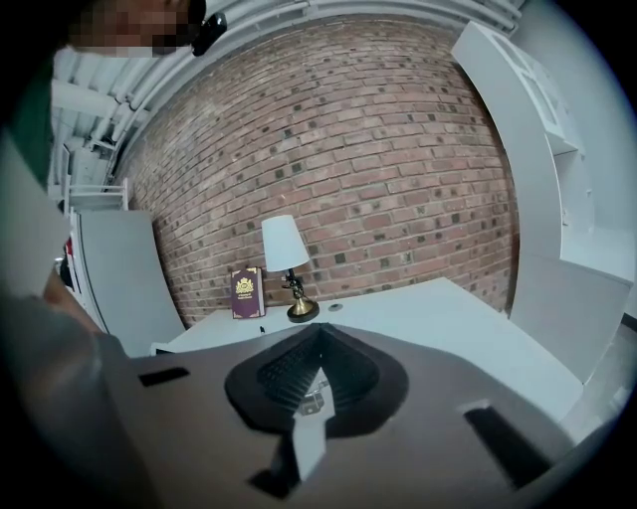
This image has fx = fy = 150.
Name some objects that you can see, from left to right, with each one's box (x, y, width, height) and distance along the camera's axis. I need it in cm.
- dark purple book: [231, 267, 35, 52], 60.3 cm
- table lamp: [262, 215, 57, 108], 47.4 cm

